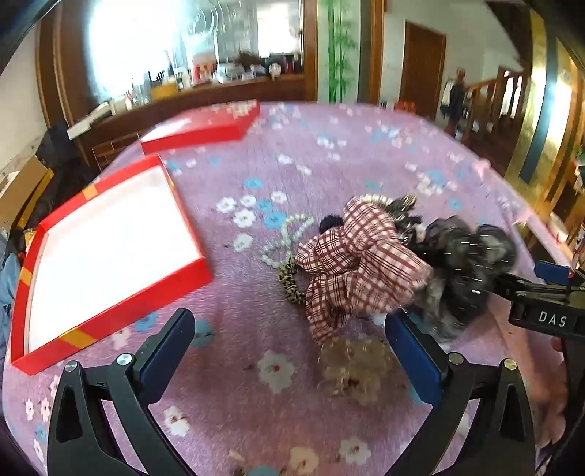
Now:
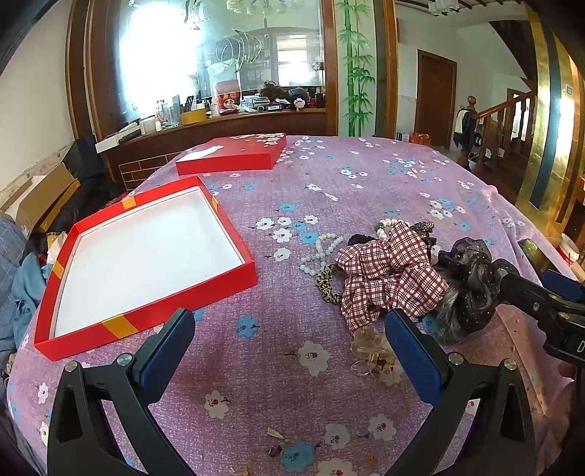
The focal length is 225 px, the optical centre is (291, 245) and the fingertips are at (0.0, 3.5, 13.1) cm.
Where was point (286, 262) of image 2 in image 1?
[247, 252]
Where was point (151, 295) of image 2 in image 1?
[109, 298]
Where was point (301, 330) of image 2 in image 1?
[261, 338]
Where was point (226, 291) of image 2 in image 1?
[179, 291]
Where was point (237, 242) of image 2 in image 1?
[192, 231]
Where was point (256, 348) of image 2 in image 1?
[212, 360]
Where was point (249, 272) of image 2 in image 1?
[202, 269]
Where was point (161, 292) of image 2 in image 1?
[120, 296]
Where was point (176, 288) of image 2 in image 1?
[133, 290]
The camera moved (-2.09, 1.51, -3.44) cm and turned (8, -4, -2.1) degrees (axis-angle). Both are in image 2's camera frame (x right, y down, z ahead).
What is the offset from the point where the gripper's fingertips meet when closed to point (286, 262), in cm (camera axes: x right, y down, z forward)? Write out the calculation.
Same point in image 1: (247, 252)
Lens distortion: small
Corrected for the turn = (247, 252) rotated by (-8, 4, 2.1) degrees = (262, 282)
Parallax in x = 262 − 286 = -24 px
Pixels from centre = 262 − 291 = -29 px
Depth = (focal length × move right − pixels from centre × move ahead) / parallax = (225 × (-2.09) − (-29) × (-3.44)) / (-24) = (-470.25 − 99.76) / (-24) = -570.01 / (-24) = 23.8 cm
Right of the camera = (x − centre x) × depth / focal length = (286 − 291) × 23.8 / 225 = -0.5 cm
Down from the camera = (y − centre y) × depth / focal length = (262 − 245) × 23.8 / 225 = 1.8 cm
Offset = (right, down, depth) − fingertips = (-0.5, 1.8, 23.8) − (0.0, 3.5, 13.1) = (-0.5, -1.7, 10.7) cm
Is that point where the fingertips would close? no
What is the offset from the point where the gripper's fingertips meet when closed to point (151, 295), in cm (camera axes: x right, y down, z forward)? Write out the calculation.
Same point in image 1: (109, 298)
Lens distortion: too large to triangulate
Estimated depth ≈ 18.6 cm
Right of the camera ≈ -13.6 cm
Down from the camera ≈ 4.9 cm
Offset = (right, down, depth) − fingertips = (-13.6, 4.9, 18.6) − (0.0, 3.5, 13.1) = (-13.6, 1.4, 5.5) cm
Is that point where the fingertips would close? no
